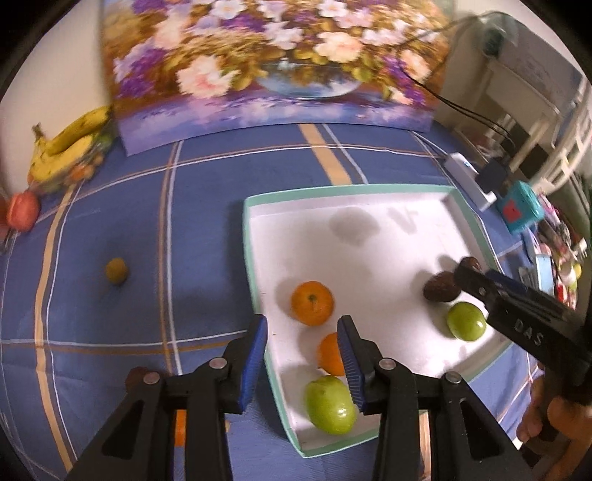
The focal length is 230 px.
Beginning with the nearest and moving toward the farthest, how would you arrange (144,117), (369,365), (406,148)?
(369,365)
(144,117)
(406,148)

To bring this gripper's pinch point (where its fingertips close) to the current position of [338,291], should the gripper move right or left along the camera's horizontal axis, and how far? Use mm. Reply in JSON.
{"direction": "right", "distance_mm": 37}

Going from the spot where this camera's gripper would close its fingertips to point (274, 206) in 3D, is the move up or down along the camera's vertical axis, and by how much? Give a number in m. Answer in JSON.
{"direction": "up", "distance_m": 0.089}

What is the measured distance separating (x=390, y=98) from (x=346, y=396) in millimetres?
447

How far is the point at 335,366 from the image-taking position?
0.155 meters

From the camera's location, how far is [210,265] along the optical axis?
8.07 inches

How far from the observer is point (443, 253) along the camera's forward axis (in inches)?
9.49

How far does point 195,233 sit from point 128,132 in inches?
9.14

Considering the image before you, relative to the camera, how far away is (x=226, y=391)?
0.064m

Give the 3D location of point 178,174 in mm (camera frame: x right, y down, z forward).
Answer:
(-155, -111, 249)

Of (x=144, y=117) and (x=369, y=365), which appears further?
(x=144, y=117)

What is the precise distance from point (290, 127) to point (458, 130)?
50.7 cm

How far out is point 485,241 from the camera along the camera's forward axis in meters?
0.228

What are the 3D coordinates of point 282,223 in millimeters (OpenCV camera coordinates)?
(-17, -38, 230)

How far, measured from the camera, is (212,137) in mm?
290

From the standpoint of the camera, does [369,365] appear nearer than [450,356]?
Yes

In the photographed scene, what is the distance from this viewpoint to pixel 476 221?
0.239 metres

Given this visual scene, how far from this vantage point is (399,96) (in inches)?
12.11

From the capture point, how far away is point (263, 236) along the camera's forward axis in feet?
0.727

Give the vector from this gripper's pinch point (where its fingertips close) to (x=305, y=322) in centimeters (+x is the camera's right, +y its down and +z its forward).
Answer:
(0.5, 1.4, 4.2)

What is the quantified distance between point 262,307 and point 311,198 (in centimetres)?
12.0

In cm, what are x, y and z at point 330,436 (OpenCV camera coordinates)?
(2.6, 14.8, 14.7)

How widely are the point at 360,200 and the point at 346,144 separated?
0.409 feet

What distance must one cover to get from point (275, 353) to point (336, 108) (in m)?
0.368

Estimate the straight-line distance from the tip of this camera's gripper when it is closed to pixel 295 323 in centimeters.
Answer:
6.3

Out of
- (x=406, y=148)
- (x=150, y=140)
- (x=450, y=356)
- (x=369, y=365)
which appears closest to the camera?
(x=369, y=365)

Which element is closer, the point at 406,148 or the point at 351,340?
the point at 351,340
